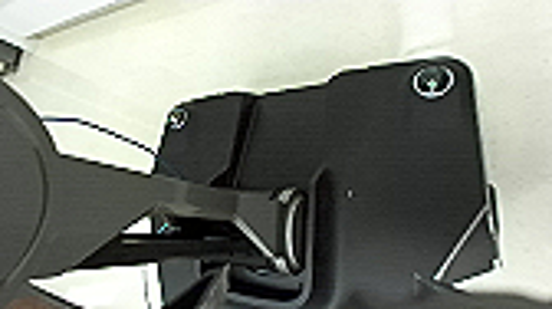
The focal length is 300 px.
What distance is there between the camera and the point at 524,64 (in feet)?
2.083

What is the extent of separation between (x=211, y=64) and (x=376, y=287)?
2.933 feet

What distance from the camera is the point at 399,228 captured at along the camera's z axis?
0.411 metres

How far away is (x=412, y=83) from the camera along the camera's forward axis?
46.8 cm

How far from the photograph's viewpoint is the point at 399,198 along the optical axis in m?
0.425

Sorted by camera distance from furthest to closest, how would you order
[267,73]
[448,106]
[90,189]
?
1. [267,73]
2. [448,106]
3. [90,189]

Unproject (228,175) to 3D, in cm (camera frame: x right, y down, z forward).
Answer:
(-9.3, 4.3, 58.9)

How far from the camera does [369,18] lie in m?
0.802

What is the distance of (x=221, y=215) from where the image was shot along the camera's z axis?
33.5cm

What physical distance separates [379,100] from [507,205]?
1.234ft

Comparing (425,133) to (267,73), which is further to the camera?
(267,73)

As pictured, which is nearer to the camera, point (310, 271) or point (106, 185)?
point (106, 185)

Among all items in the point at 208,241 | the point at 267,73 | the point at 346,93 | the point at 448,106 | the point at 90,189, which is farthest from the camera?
the point at 267,73

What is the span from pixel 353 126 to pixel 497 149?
1.236 feet

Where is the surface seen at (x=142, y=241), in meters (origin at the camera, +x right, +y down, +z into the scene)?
(-0.128, 0.085, 0.286)

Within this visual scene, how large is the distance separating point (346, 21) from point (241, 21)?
1.240 ft

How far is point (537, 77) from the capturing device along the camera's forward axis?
61.8 cm

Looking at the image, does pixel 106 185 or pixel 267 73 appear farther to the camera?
pixel 267 73

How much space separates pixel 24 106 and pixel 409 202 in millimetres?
426

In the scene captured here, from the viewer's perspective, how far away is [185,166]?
2.112ft

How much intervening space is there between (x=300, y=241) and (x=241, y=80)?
67.6cm

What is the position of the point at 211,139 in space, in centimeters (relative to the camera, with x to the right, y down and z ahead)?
(-13.6, -3.1, 63.7)

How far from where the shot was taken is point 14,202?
0.167 metres
